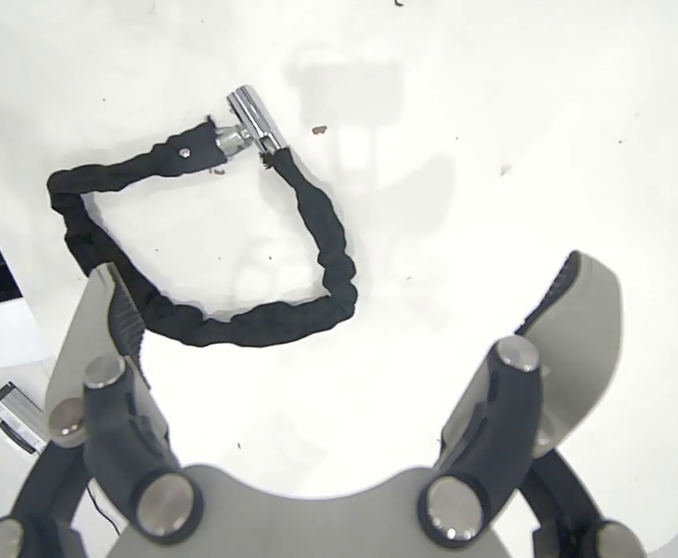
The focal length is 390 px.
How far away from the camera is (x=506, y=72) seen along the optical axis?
0.800ft

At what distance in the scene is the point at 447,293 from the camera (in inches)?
12.28

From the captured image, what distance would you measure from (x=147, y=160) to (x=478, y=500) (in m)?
0.274

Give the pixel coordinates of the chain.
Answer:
(324, 235)

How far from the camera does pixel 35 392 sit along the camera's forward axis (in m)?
1.130

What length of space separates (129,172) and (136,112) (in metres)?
0.046

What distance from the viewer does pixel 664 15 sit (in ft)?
0.740

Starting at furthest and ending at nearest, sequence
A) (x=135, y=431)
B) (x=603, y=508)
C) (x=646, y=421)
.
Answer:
(x=603, y=508) → (x=646, y=421) → (x=135, y=431)

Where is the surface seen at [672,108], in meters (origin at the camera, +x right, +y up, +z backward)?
(0.232, 0.117, -0.249)

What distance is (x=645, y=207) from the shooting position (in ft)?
0.916

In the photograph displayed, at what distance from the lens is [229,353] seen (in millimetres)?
339

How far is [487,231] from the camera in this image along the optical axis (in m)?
0.290

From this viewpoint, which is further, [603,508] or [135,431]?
[603,508]

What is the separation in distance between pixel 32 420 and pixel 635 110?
5.050 feet

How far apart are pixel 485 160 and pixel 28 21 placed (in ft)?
1.109

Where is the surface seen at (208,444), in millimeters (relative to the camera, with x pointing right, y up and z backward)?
(-133, -164, -384)

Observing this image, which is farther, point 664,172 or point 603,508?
point 603,508

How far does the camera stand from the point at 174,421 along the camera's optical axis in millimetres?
374
